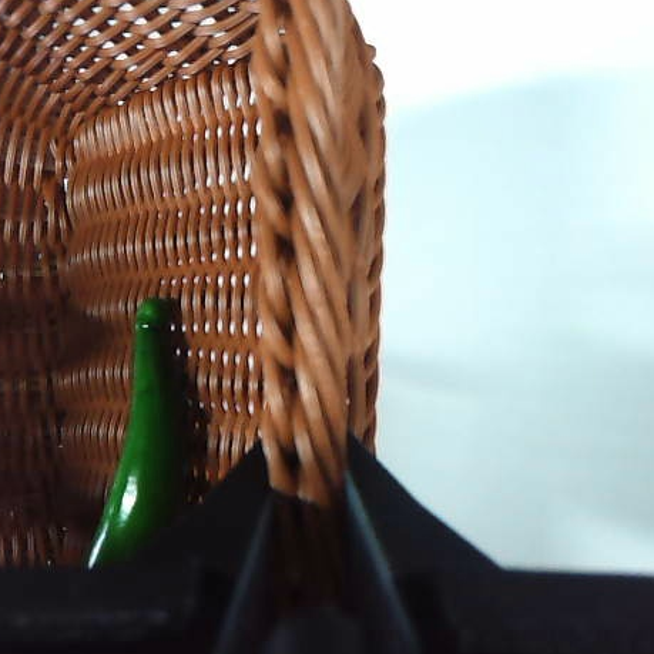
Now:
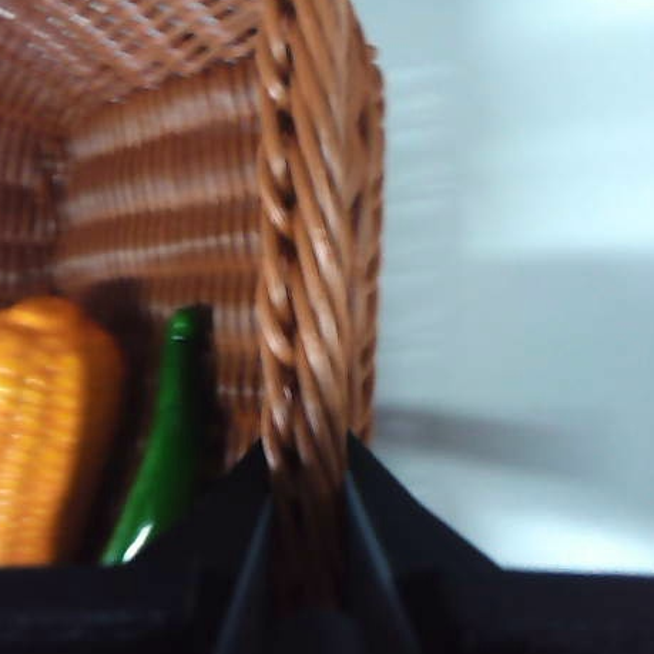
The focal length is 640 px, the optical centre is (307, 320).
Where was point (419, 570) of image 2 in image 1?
on the gripper
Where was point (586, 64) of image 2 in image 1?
out of view
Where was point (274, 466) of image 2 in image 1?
on the gripper
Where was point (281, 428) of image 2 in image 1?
moved
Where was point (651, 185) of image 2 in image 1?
out of view
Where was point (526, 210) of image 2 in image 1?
out of view
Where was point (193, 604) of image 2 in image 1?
on the gripper
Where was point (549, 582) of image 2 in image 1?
on the gripper
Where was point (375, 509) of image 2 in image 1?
on the gripper
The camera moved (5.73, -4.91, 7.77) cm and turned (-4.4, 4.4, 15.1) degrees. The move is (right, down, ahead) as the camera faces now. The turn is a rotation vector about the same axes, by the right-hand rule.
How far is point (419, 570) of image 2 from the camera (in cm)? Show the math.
Match in image 1: it moves with the camera, so can't triangulate
Estimated depth ≈ 7.9 cm
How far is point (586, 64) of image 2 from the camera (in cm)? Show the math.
Match in image 1: out of view, so can't triangulate
Estimated depth ≈ 18.5 cm
